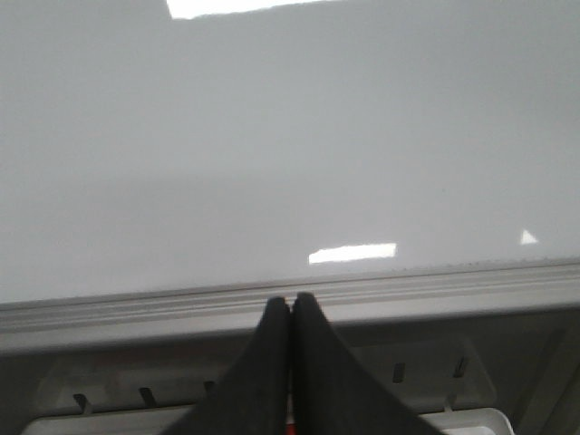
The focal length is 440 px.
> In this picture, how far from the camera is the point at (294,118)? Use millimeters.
It's 197 millimeters away.
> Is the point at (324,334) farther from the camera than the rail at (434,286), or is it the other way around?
The rail at (434,286).
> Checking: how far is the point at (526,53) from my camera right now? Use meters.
0.197 meters from the camera.
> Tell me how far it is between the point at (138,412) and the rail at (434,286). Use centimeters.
It's about 22.5 centimeters.
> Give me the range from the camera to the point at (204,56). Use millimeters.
Close to 195 millimeters.
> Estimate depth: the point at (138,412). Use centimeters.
Looks like 30.1 centimeters.
